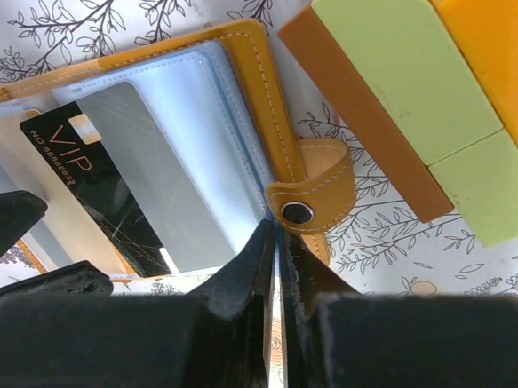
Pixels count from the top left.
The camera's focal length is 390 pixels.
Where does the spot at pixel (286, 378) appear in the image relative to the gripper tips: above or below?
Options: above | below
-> below
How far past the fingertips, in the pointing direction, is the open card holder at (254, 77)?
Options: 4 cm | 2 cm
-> 2 cm
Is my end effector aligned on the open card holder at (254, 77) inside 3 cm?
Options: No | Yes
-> No
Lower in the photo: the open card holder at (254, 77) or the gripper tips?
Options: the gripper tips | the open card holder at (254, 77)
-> the gripper tips
